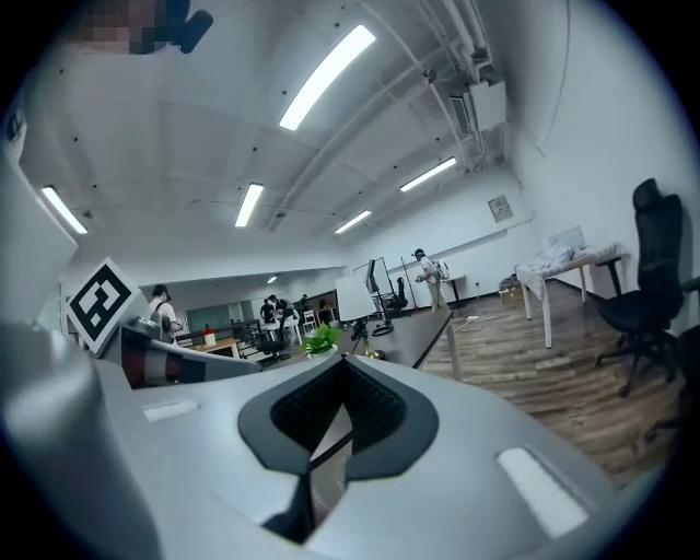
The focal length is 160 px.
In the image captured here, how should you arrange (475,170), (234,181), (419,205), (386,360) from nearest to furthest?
1. (386,360)
2. (234,181)
3. (475,170)
4. (419,205)

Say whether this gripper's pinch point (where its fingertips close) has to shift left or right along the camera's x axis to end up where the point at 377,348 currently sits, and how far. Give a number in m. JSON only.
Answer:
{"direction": "right", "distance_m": 0.150}

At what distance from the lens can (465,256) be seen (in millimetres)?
3465

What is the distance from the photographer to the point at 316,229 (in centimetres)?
503.8

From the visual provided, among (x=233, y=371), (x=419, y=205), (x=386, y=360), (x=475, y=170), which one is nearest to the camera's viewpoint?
(x=233, y=371)

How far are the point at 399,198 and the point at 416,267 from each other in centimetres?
189.4

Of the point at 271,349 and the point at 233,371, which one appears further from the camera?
the point at 271,349

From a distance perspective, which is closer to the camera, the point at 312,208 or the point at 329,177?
the point at 329,177

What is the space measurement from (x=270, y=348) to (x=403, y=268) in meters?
3.858

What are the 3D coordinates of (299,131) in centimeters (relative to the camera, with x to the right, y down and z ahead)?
(-73.6, -211.8, 192.9)

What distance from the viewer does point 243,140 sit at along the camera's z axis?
176.9 cm

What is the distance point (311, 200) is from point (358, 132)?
6.349 feet

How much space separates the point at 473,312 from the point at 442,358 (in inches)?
67.92

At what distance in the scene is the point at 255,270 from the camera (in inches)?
154.16

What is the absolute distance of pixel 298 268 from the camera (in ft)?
15.534

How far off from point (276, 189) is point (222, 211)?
1.363 metres

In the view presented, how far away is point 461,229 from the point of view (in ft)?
11.234

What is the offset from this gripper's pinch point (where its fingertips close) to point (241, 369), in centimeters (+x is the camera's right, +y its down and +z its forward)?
(-8.9, 3.1, 1.4)

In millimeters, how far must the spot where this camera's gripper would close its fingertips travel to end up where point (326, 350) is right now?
605

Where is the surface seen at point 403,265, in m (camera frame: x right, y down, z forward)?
(1.528, -0.288, 4.556)

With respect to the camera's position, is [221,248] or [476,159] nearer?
[476,159]

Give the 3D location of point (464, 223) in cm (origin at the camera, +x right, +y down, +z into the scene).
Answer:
(271.6, -122.1, 335.3)

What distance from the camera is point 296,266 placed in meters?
4.717

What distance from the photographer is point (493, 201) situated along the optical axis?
2826 mm

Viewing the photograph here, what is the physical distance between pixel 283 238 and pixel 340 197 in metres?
2.037

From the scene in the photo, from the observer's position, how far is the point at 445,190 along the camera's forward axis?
3506mm

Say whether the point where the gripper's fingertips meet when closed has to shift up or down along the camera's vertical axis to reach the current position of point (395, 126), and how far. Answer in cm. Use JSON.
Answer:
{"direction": "up", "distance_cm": 244.0}
